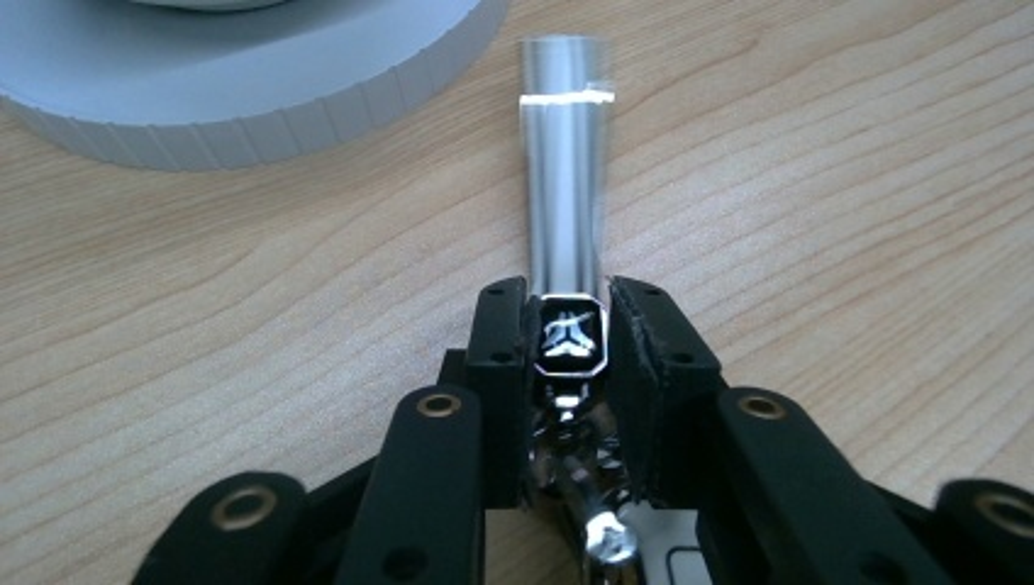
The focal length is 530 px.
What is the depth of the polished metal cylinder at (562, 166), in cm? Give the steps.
Real size ≈ 1.7 cm
Opposite edges: (530, 166), (603, 166)
Apparent size = 603 − 530 = 73 px
Depth = focal length × real size / apparent size = 530 × 1.7 / 73 = 12.3 cm
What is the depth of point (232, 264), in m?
0.12
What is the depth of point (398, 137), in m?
0.14
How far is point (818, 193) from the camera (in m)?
0.13
